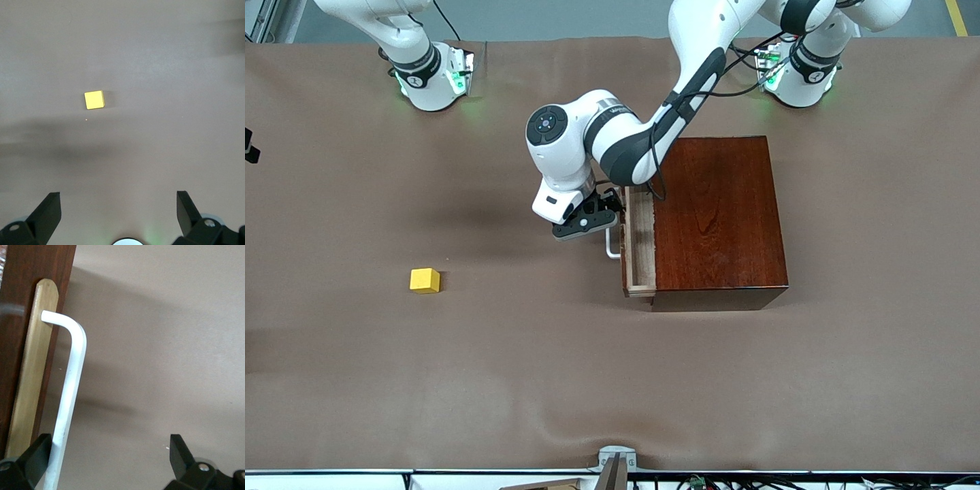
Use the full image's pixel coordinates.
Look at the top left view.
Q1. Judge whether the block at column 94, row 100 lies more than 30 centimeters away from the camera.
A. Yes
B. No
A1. A

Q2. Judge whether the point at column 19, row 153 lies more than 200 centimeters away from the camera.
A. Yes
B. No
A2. B

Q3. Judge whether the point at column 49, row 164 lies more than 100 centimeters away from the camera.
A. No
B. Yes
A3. A

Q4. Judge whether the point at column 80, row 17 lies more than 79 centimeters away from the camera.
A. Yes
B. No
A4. B

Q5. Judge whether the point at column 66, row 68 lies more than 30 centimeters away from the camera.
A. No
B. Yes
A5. B

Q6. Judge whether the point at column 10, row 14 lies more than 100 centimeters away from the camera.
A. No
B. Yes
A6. A

